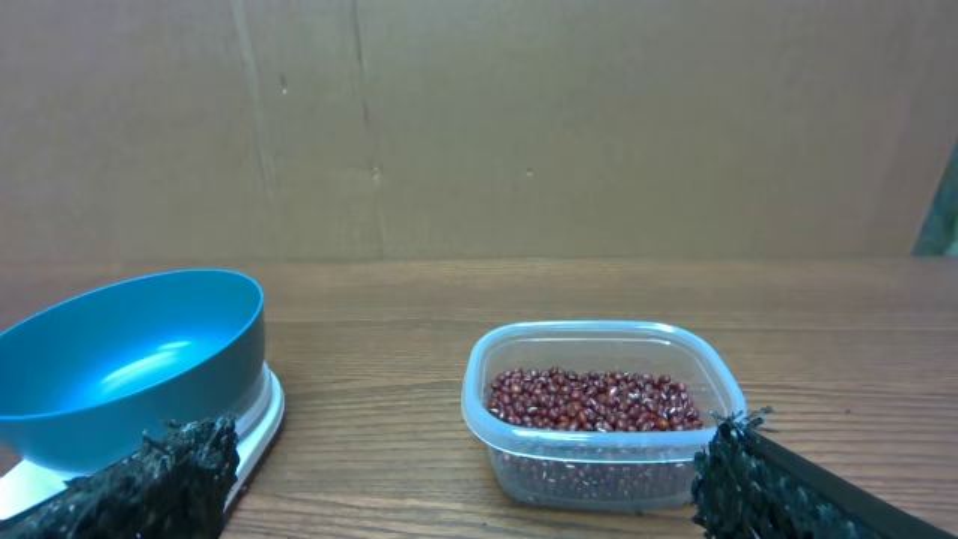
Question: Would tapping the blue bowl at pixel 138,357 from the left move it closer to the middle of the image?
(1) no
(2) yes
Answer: 2

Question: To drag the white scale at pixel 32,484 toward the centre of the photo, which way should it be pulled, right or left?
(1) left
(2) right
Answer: 2

